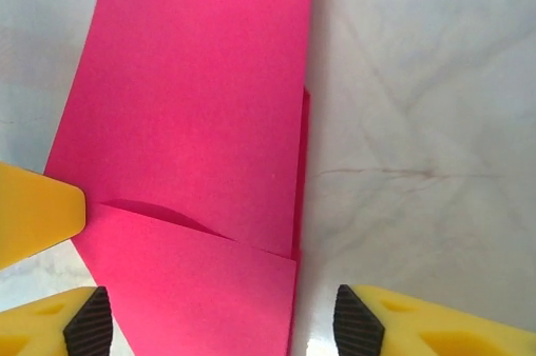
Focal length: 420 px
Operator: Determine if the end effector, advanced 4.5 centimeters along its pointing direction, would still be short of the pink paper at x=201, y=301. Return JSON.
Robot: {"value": false}
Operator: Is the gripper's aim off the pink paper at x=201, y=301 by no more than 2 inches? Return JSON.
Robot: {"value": true}
